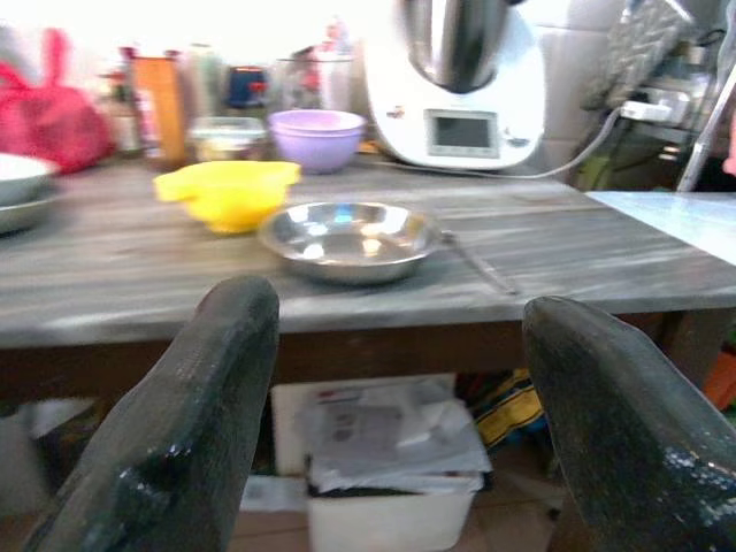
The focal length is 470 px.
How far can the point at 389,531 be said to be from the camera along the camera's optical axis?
86.0 centimetres

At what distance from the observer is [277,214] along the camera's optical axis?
43.4 centimetres

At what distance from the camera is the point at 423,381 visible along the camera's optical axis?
96.6cm

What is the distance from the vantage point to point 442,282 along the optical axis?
1.317 feet

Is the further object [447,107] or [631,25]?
[631,25]

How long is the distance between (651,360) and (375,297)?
11.95 inches

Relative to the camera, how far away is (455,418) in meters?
0.874

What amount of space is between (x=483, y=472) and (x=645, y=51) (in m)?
0.799

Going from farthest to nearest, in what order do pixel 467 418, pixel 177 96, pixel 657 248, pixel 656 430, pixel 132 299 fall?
pixel 467 418 → pixel 177 96 → pixel 657 248 → pixel 132 299 → pixel 656 430

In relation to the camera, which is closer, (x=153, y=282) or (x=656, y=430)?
(x=656, y=430)

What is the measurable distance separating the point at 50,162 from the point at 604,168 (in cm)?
95.8

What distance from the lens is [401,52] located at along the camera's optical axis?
77.2 centimetres

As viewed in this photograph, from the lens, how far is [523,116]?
2.504ft

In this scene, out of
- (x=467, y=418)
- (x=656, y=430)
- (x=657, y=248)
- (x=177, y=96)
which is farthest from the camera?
(x=467, y=418)

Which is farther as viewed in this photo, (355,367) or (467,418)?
(467,418)

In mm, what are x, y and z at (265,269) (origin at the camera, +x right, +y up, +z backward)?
(-93, 4, -401)

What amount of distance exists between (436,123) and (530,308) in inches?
27.27

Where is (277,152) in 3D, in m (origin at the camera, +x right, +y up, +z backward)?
(-0.146, 0.184, -0.708)

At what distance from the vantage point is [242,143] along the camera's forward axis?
0.667 metres

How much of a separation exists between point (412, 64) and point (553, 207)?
0.341 metres

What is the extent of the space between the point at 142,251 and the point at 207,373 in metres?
0.410

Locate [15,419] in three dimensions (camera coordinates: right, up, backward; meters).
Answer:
(-0.650, -0.262, -0.843)

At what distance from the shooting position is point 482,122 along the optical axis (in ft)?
2.474
